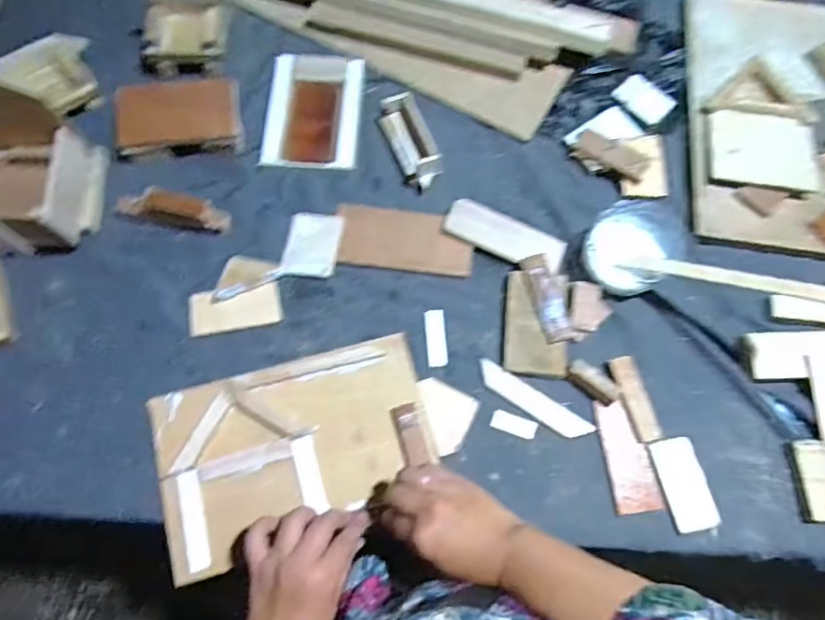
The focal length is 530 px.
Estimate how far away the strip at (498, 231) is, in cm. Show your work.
Endpoints: (447, 212), (562, 262)
Actual size ≈ 13.6 cm
Size in the image = √((562 - 447)² + (262 - 212)²) = 125 px
Depth = focal length · actual size / size in the image = 530 · 13.6 / 125 = 57.7 cm
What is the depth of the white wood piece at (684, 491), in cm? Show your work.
Endpoints: (666, 438), (700, 531)
Actual size ≈ 9.4 cm
Size in the image = √((700 - 666)² + (531 - 438)²) = 99 px
Depth = focal length · actual size / size in the image = 530 · 9.4 / 99 = 50.3 cm
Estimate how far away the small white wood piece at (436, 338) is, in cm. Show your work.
Endpoints: (433, 309), (438, 367)
Actual size ≈ 6.1 cm
Size in the image = √((438 - 433)² + (367 - 309)²) = 58 px
Depth = focal length · actual size / size in the image = 530 · 6.1 / 58 = 55.7 cm
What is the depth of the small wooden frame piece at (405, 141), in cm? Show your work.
Endpoints: (387, 97), (428, 187)
Actual size ≈ 11.2 cm
Size in the image = √((428 - 387)² + (187 - 97)²) = 99 px
Depth = focal length · actual size / size in the image = 530 · 11.2 / 99 = 60.0 cm
